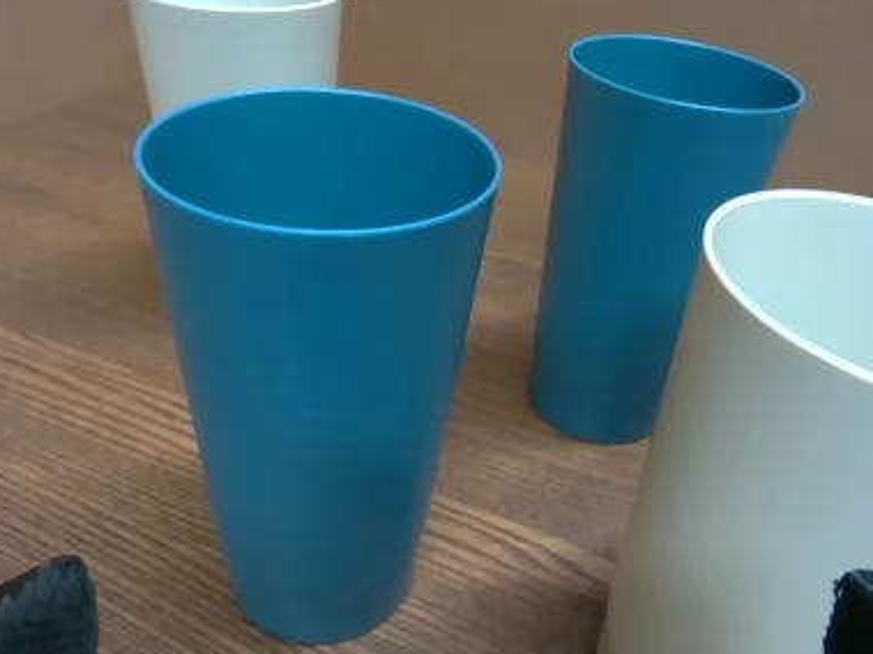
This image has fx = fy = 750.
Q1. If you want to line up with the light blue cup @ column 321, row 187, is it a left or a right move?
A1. left

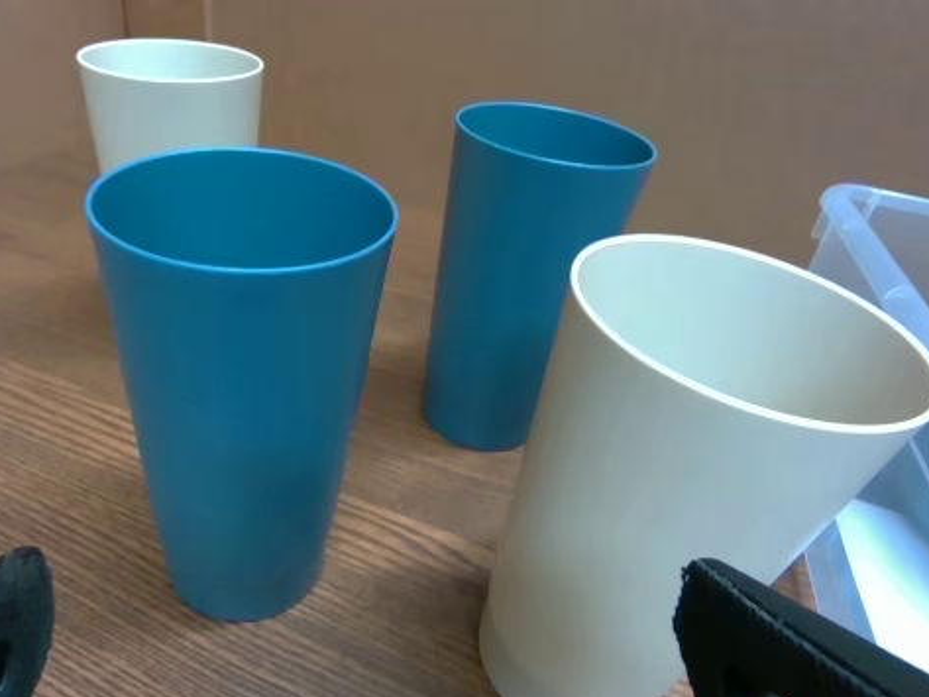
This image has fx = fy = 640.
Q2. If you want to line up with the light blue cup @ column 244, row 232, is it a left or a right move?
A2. left

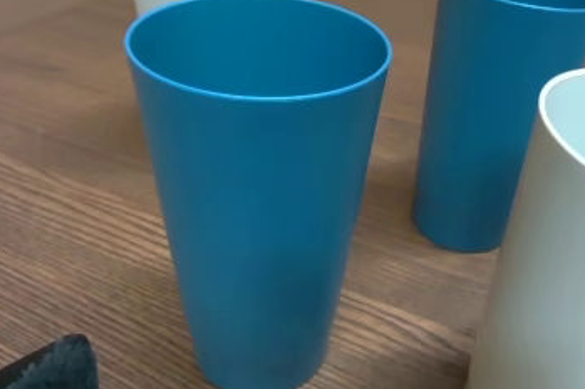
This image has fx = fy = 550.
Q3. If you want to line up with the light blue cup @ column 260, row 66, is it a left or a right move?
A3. left

